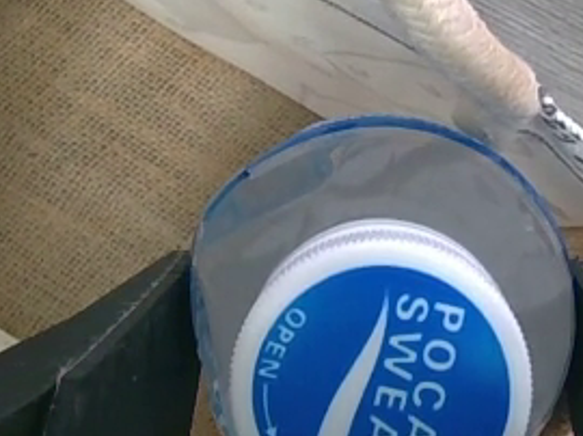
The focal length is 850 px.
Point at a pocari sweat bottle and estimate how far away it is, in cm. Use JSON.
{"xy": [385, 298], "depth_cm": 10.1}
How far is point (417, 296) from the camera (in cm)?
10.1
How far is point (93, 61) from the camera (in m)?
0.288
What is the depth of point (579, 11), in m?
0.314
